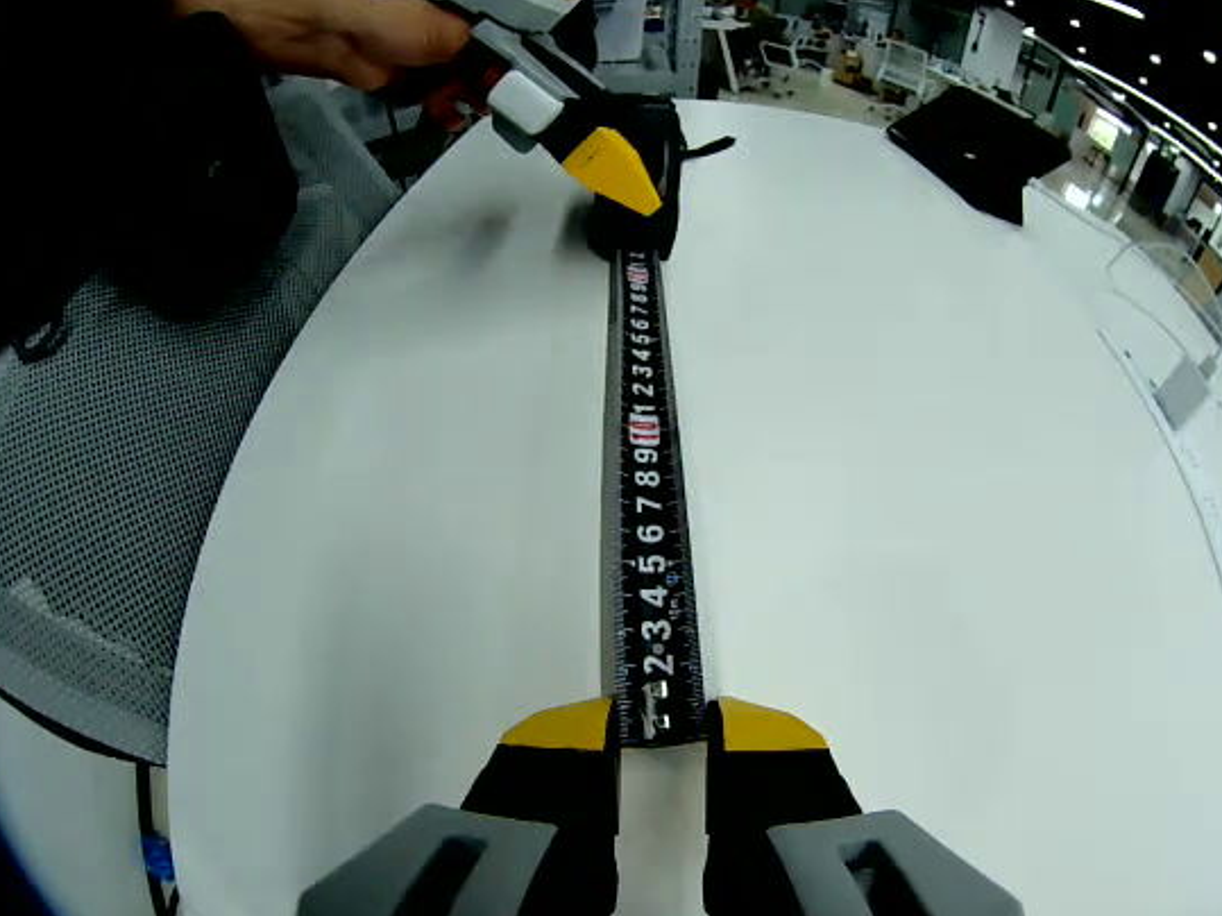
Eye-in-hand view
How far away from the viewer does the tape measure sit, in centimetres? Number only.

12.8

What would you say the width of the tape measure is, in centimetres? Number only.

2.1

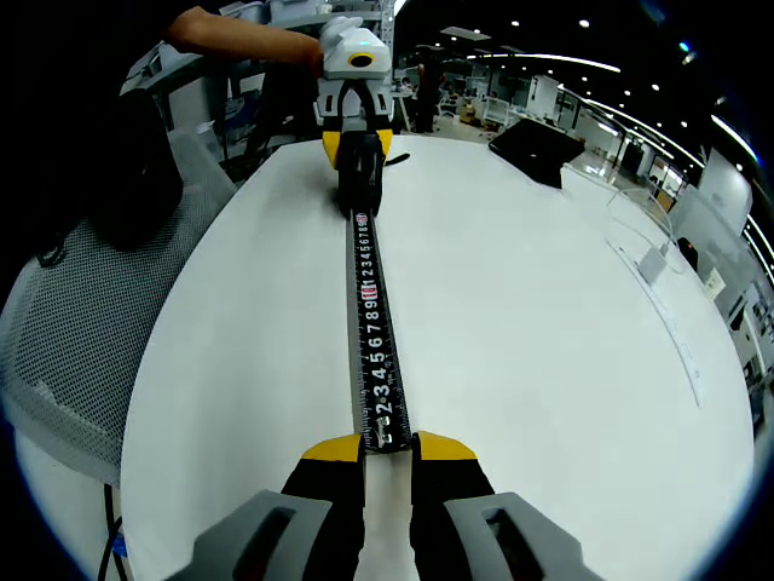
How far away from the viewer does the tape measure sit, in centimetres? Number only.

13.3

